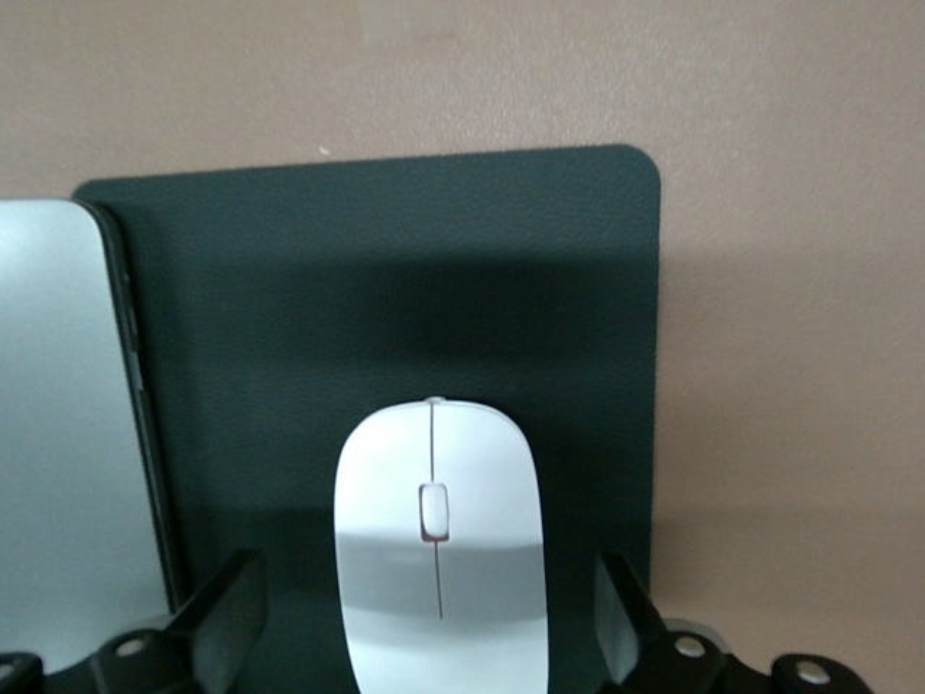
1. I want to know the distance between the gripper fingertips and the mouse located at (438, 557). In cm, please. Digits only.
0.6
